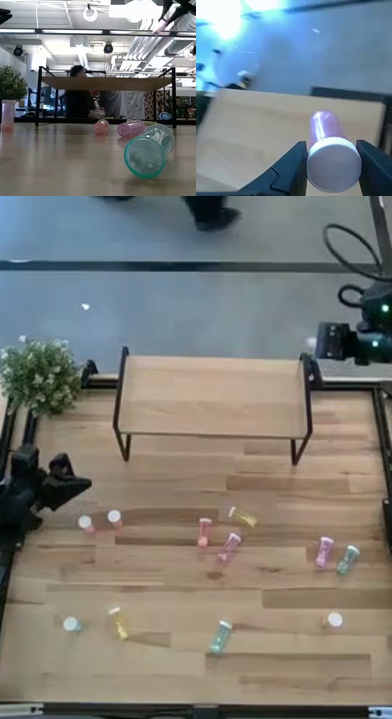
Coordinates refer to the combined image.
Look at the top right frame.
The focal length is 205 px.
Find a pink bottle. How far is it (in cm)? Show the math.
Pixel: (330, 155)
Edges: (308, 151), (358, 151)
Apparent size = 358 − 308 = 50 px
Real size ≈ 2.2 cm
Depth = focal length × real size ÷ apparent size = 205 × 2.2 ÷ 50 = 9.0 cm
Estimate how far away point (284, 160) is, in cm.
8.0
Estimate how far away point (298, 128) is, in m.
0.37
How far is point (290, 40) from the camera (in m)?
1.88
